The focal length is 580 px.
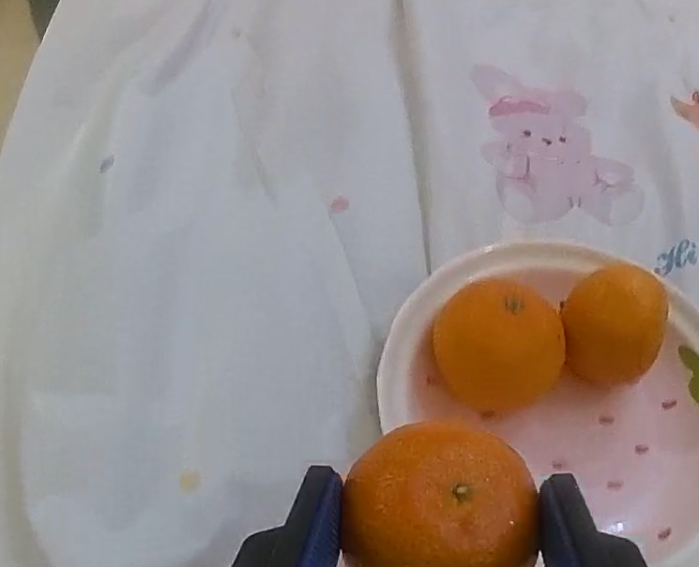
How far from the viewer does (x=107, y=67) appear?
34.5 centimetres

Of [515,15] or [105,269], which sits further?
[515,15]

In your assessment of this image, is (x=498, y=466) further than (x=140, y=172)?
No

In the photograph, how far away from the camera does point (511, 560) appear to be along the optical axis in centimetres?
9.7

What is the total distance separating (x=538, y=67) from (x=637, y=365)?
0.913 ft

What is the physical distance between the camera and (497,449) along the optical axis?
0.11m

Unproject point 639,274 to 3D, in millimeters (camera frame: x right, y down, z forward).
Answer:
(141, -7, 258)

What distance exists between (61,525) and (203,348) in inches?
4.17

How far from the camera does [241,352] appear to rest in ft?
0.88

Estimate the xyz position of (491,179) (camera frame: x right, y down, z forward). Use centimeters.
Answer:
(8.8, -6.7, 35.3)

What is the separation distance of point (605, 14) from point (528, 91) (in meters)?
0.17

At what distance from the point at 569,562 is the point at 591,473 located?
195 millimetres

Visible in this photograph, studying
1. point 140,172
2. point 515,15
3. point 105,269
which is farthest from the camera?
point 515,15

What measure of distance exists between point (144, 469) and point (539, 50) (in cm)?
42.2

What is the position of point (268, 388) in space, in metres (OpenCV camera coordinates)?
(-0.037, 0.047, 0.260)

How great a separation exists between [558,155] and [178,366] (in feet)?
0.91

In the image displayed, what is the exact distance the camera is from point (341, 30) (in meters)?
0.42

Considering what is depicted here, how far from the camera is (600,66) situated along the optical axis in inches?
16.95

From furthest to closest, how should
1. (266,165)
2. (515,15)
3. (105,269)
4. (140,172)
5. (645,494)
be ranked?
(515,15), (266,165), (140,172), (105,269), (645,494)

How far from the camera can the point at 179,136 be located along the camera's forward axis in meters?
0.34

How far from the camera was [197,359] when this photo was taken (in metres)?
0.26

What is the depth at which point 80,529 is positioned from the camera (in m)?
0.21

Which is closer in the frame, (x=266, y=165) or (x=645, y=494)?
(x=645, y=494)
